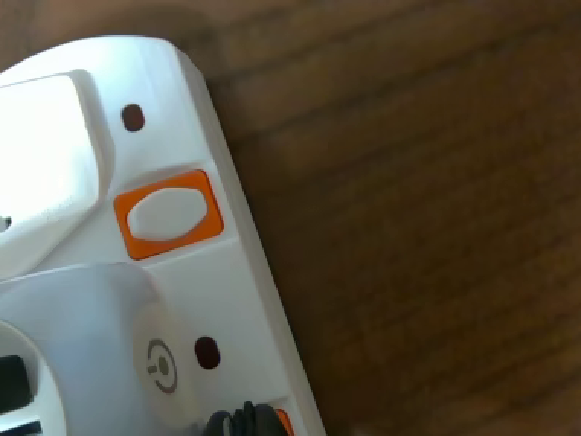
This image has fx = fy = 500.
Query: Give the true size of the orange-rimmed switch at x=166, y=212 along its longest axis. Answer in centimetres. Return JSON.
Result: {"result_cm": 2}
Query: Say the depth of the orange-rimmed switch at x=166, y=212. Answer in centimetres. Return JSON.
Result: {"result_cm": 11}
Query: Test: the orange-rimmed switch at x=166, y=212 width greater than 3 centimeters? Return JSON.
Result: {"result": false}
